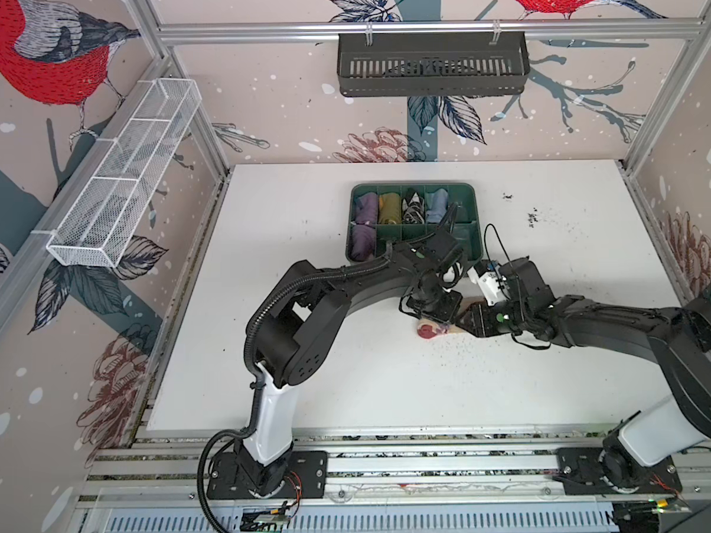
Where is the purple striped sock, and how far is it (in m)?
(362, 238), 0.980 m
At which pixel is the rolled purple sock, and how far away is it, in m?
(365, 205), 1.060 m
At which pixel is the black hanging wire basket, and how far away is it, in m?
(493, 68), 0.944 m
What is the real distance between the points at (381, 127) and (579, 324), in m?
0.749
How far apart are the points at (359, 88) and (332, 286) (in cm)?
52.5
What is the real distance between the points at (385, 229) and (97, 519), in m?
0.727
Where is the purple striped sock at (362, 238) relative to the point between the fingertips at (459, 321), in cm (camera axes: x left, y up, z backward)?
21.1, 16.9, -8.0
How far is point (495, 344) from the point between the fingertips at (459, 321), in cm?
8.8
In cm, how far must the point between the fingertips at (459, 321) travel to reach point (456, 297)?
9.7
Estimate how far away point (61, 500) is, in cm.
69.4
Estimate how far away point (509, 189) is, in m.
1.173
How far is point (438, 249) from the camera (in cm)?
77.0
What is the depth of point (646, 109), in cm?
112.2
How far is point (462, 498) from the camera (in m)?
0.722
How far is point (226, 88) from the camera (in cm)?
107.7
